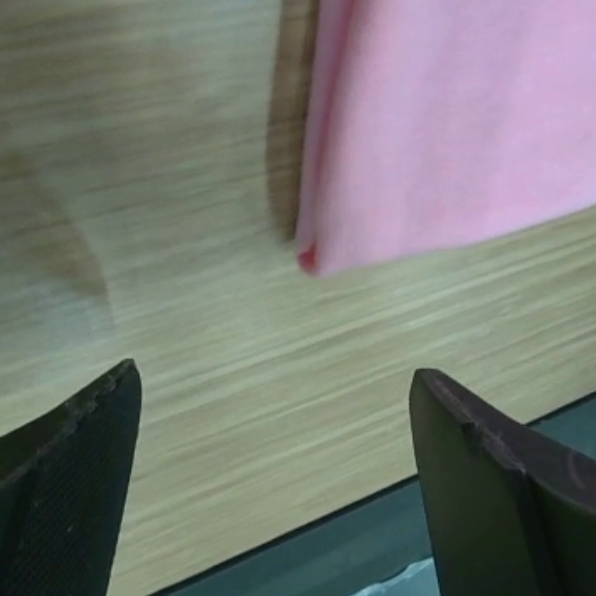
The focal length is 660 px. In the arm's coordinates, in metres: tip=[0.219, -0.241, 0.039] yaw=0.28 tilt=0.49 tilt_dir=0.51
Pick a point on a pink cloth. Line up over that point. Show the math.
Pink cloth: at (537, 56)
Going straight down, the gripper lands at: (225, 293)
Offset right in the picture ~ 0.069 m
Offset up in the picture ~ 0.056 m
Picture right, in the arm's axes = (cos(yaw), sin(yaw)) = (cos(0.28), sin(0.28)) = (0.961, 0.276)
Picture up, in the arm's axes = (-sin(yaw), cos(yaw)) = (-0.276, 0.961)
Move = offset right * picture right + offset up * picture up = 0.069 * (0.961, 0.276) + 0.056 * (-0.276, 0.961) = (0.051, 0.073) m
New position = tip + move = (0.219, -0.241) + (0.051, 0.073) = (0.270, -0.168) m
Length of the move = sqrt(0.051**2 + 0.073**2) = 0.089 m
Lined up before the move (within 0.02 m)? 0.089 >= 0.02, so no
